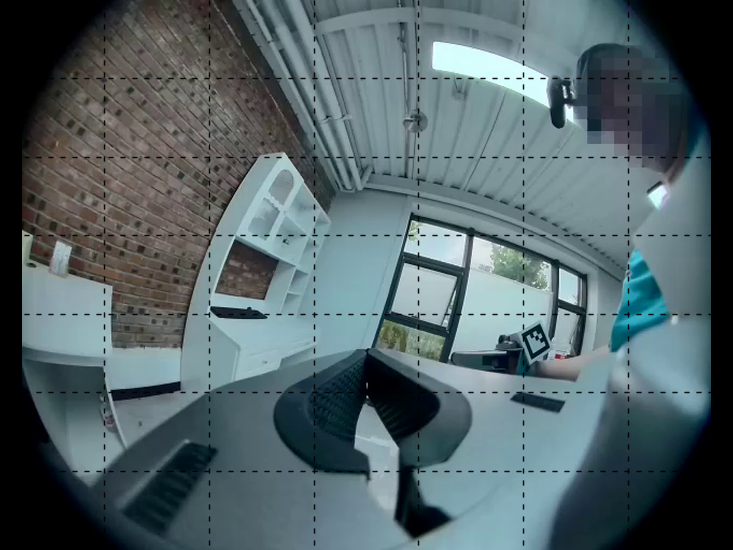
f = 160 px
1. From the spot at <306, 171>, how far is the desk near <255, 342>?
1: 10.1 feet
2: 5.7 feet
2
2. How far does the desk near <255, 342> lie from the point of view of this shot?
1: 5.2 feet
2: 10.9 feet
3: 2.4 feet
3
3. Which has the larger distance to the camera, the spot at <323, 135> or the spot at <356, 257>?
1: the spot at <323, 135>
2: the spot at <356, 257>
2
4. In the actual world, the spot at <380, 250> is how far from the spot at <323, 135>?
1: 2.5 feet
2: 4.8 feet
2
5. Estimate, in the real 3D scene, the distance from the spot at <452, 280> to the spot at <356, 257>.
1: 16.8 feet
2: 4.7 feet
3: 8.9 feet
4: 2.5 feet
2
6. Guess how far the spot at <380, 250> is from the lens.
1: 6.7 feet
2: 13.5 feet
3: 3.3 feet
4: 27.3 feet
1
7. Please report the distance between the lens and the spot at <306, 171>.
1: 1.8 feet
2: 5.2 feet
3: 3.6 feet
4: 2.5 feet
2
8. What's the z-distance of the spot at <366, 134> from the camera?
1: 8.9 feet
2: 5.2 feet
2
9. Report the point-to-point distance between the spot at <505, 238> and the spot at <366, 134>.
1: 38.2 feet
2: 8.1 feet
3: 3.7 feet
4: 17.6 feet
2
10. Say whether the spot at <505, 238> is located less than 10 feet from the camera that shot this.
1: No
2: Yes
2
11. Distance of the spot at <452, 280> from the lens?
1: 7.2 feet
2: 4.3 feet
1
